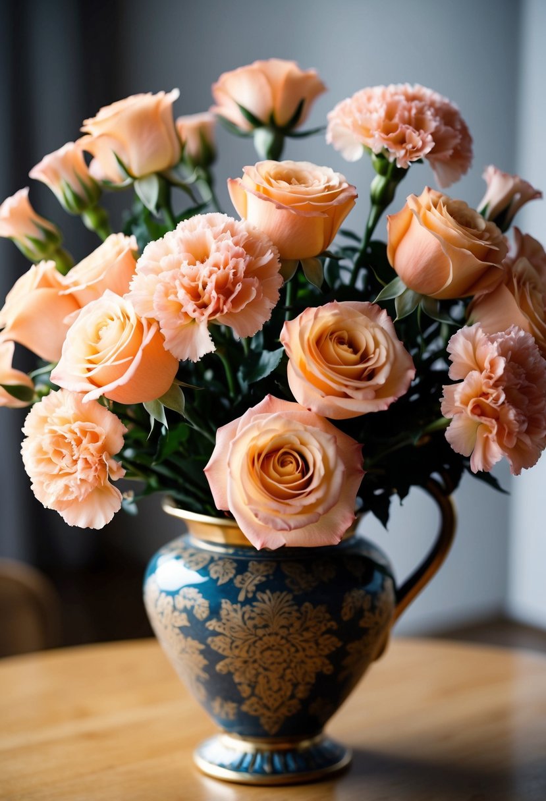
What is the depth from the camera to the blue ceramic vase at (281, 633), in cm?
72.3
